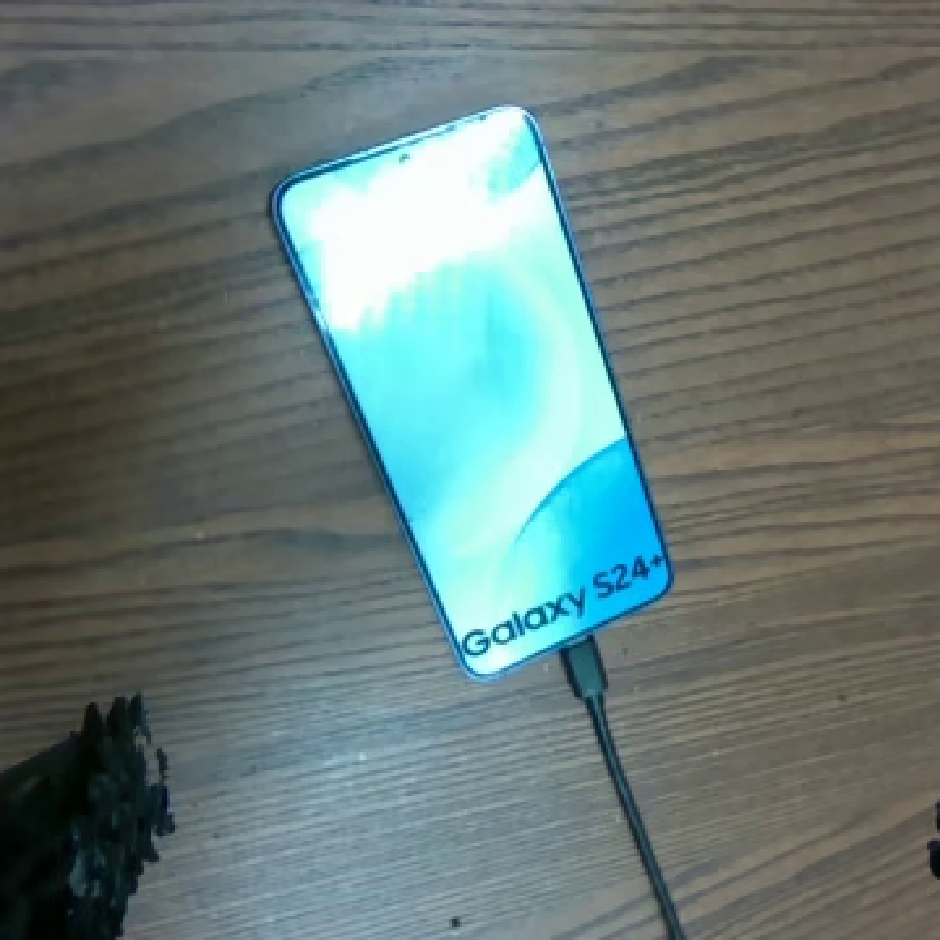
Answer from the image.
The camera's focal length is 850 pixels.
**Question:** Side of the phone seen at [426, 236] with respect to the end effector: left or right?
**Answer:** Left.

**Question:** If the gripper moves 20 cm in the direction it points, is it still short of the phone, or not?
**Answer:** No.

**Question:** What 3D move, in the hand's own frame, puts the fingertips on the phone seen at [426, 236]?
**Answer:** Left by 3.4 cm / up by 2.8 cm / forward by 16.5 cm.

